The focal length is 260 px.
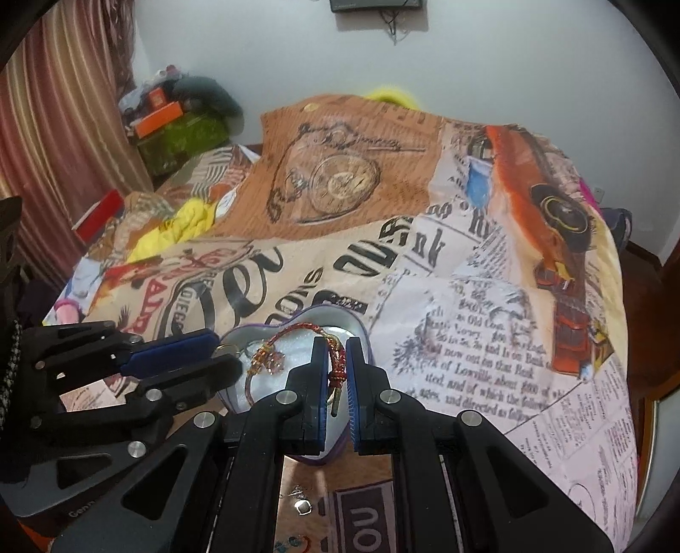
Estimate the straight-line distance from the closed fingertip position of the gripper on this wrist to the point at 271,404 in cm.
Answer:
5.8

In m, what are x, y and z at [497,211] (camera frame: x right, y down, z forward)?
(0.266, -0.112, 0.351)

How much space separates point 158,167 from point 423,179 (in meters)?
1.627

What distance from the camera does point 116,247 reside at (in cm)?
61.7

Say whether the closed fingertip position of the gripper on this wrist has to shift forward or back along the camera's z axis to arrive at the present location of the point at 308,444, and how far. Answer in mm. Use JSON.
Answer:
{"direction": "back", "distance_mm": 64}

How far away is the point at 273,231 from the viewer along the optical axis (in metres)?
0.437

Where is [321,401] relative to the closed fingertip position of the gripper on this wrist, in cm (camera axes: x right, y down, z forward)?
(-0.4, 0.2, -5.2)

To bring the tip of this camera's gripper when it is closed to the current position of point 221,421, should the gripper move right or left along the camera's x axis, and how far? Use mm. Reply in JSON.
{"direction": "left", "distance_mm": 35}

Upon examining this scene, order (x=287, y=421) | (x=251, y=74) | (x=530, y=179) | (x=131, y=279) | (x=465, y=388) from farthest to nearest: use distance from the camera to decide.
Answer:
1. (x=251, y=74)
2. (x=530, y=179)
3. (x=131, y=279)
4. (x=465, y=388)
5. (x=287, y=421)

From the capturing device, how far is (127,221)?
26.71 inches

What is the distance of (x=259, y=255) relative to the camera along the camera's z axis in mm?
273

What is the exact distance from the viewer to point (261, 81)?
3.656 ft

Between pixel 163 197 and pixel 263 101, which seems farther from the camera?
pixel 263 101

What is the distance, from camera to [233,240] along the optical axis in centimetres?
43.0

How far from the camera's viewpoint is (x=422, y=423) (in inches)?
2.56

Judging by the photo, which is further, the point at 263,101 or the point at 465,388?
the point at 263,101

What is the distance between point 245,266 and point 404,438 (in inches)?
9.18

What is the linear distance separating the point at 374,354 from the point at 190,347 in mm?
121

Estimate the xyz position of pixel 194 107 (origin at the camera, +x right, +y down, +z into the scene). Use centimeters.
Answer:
(-77.1, -98.0, 109.4)

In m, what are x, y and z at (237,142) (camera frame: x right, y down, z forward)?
(-0.627, -0.929, 1.506)

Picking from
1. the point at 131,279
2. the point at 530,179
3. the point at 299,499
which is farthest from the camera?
the point at 530,179

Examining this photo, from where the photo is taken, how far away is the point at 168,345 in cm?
11.2

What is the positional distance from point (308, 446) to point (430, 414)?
3.9cm

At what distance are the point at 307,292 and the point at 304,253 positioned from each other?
6.8 cm

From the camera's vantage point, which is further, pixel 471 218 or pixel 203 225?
pixel 203 225

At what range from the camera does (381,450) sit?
0.067 metres

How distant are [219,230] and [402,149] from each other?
379mm
